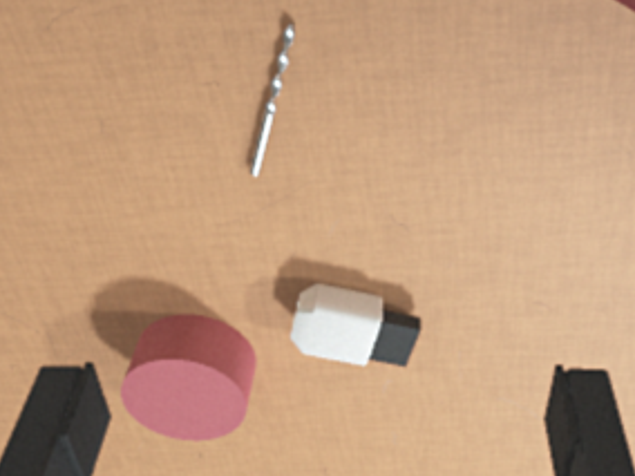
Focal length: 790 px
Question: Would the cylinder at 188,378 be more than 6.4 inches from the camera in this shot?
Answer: Yes

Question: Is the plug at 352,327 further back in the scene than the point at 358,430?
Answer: No

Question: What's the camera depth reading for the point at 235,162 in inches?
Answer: 10.8

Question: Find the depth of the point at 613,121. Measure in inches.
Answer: 9.8

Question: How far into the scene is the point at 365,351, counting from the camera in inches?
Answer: 12.1

